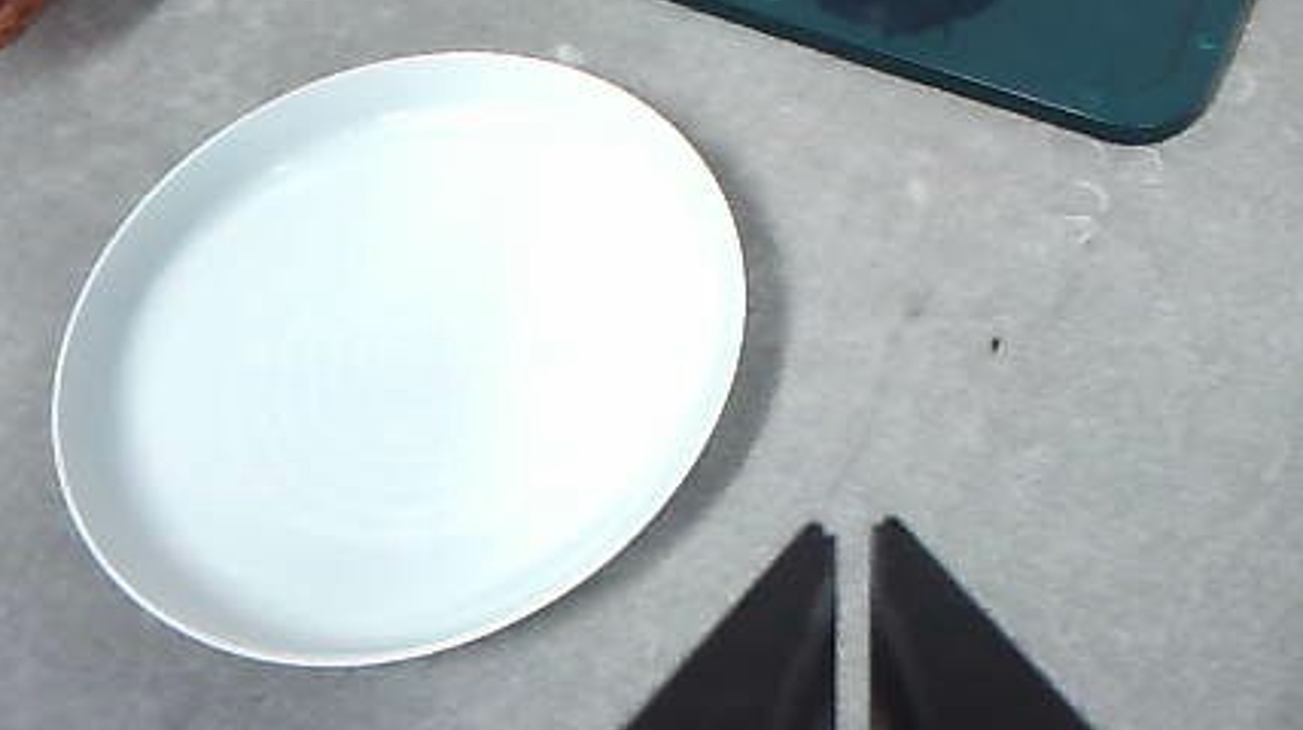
- The white plate at <400, 357> width?
(1) 13.9 inches (2) 7.2 inches
- 2
- At what distance from the camera does the white plate at <400, 357> appear?
(1) 15.0 inches (2) 29.2 inches
- 1
